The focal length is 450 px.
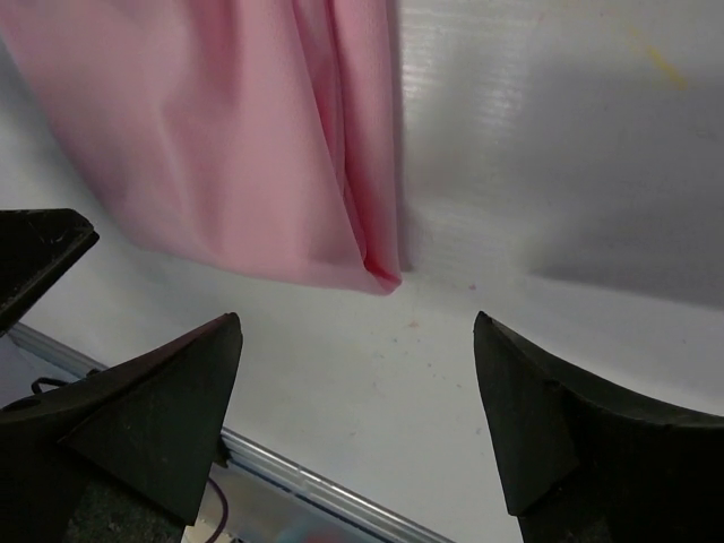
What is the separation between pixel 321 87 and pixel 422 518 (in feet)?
1.123

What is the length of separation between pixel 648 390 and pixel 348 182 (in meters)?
0.137

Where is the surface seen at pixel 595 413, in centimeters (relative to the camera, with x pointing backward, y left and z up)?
(-7.0, -3.6, -2.3)

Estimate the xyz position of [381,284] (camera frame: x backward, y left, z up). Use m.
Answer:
(-0.175, -0.004, -0.006)

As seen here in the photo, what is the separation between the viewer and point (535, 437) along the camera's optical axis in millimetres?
91

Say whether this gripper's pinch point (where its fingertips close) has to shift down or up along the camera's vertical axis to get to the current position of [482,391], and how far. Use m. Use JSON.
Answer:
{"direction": "down", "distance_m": 0.019}

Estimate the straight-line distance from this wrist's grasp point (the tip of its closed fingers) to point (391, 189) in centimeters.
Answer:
4.9

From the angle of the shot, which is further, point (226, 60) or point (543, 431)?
point (226, 60)

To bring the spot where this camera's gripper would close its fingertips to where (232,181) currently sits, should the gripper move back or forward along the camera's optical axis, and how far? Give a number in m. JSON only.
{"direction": "forward", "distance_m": 0.022}

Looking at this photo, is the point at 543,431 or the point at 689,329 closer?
the point at 543,431

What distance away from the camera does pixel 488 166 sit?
13.9 cm

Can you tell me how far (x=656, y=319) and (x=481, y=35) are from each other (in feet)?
0.349

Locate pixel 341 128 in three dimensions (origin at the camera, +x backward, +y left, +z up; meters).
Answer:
(-0.144, 0.010, 0.046)

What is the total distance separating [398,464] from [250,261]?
0.198m

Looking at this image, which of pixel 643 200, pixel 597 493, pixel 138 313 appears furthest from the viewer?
pixel 138 313

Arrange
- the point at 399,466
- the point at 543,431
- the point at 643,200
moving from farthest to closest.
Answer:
the point at 399,466, the point at 643,200, the point at 543,431

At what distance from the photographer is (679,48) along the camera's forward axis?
0.328 feet

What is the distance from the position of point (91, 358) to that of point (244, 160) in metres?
0.468

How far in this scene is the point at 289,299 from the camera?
0.785 feet

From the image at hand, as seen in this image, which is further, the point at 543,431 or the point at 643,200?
the point at 643,200

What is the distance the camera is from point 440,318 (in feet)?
0.637

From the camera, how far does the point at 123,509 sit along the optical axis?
80 millimetres

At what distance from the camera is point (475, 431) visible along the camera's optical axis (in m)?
0.238

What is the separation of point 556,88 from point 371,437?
25.0 cm

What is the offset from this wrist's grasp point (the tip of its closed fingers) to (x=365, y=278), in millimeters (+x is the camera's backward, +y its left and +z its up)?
(-24, -3, 15)

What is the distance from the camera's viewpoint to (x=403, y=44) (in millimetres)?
127

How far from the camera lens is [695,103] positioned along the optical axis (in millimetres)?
105
